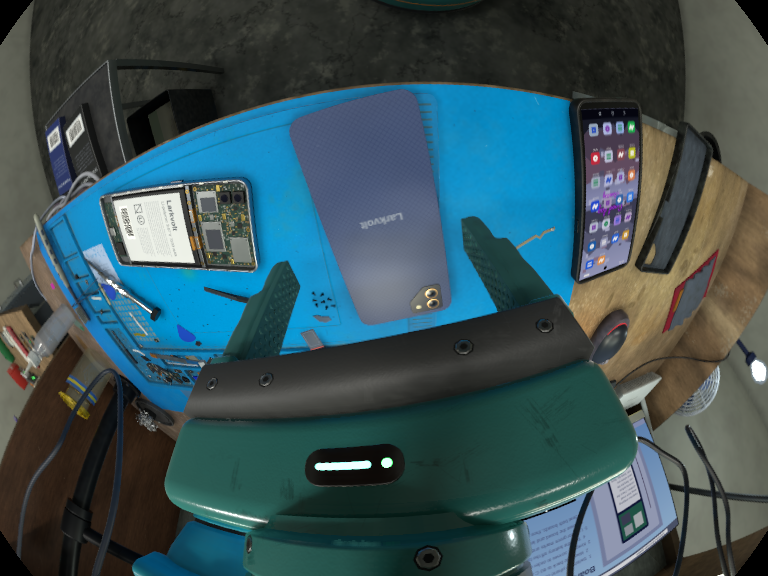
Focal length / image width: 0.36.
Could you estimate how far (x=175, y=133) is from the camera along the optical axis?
53.5 centimetres

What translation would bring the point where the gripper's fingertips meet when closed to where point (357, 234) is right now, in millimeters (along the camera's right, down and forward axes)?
(-14, -18, 35)

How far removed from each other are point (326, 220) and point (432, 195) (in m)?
0.073

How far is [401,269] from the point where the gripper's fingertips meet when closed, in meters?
0.057

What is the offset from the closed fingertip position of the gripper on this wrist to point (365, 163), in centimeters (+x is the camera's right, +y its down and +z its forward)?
(-0.7, -5.8, 0.6)

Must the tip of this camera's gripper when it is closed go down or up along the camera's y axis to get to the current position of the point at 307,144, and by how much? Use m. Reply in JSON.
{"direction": "up", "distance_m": 0.069}

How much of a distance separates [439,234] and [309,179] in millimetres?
97

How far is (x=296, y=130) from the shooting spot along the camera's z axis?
141 mm

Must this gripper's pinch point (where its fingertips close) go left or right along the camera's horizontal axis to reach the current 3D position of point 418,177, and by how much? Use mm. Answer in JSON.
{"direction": "right", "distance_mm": 27}

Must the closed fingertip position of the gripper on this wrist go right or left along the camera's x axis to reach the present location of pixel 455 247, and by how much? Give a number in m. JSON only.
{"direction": "right", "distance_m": 0.060}

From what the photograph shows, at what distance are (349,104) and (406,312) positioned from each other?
0.166m

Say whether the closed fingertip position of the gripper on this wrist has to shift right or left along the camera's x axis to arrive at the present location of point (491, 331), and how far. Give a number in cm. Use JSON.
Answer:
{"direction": "right", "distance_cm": 3.0}

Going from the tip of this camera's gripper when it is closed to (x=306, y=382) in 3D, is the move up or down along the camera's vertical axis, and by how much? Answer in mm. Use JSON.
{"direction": "down", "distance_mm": 42}

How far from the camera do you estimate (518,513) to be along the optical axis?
0.030 metres

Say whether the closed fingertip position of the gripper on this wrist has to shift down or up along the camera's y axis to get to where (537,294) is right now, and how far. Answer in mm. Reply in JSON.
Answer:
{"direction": "down", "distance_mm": 21}

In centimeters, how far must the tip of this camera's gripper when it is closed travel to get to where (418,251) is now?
5.5

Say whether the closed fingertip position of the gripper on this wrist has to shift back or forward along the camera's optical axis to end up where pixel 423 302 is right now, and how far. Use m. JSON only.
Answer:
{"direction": "forward", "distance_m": 0.073}

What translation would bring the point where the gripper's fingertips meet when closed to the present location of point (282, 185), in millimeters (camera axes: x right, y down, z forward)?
(-64, -50, 16)

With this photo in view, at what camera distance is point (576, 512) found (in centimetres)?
26.9

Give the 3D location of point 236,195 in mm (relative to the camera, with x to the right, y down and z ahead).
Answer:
(-101, -63, 161)
